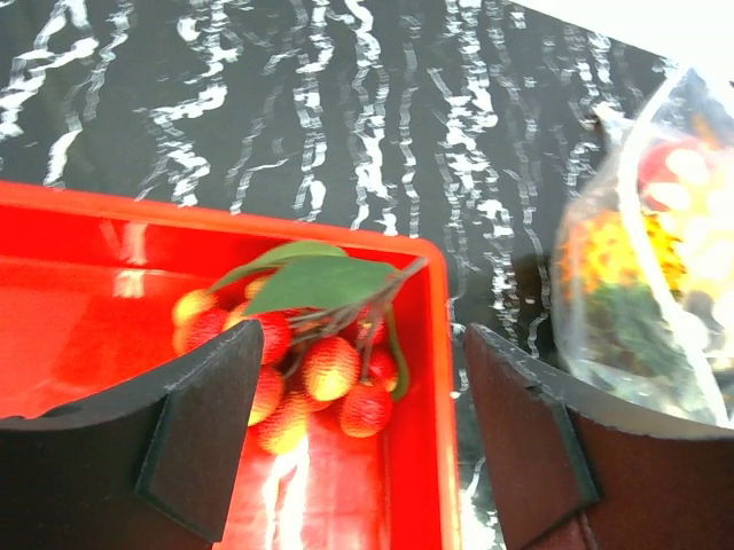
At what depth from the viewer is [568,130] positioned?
533mm

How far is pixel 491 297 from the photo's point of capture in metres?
0.420

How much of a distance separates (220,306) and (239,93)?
21.0 cm

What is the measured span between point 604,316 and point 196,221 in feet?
0.903

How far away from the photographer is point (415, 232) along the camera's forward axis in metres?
0.415

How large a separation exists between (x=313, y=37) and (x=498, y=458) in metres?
0.454

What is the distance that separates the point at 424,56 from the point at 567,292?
0.308m

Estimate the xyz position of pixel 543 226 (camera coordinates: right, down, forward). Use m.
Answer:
(0.183, -0.056, 0.469)

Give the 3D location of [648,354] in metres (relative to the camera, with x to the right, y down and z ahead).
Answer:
(0.171, 0.046, 0.271)

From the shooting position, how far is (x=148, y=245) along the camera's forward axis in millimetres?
291

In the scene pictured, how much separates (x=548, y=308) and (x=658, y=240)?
113mm

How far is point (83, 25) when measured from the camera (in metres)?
0.374

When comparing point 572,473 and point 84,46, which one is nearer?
point 572,473

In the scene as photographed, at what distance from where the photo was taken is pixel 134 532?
7.5 cm

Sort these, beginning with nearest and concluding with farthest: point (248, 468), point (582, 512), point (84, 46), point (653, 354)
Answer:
point (582, 512) < point (653, 354) < point (248, 468) < point (84, 46)

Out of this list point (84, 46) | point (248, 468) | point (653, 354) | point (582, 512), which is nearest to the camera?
point (582, 512)

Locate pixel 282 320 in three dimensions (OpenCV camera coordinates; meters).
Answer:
(-0.052, 0.025, 0.270)

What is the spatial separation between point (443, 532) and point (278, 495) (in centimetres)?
11.6

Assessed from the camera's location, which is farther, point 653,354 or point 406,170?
point 406,170

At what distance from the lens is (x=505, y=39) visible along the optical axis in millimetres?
548

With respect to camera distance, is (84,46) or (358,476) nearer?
(358,476)

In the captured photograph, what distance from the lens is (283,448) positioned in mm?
273

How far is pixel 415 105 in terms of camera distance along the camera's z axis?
465mm
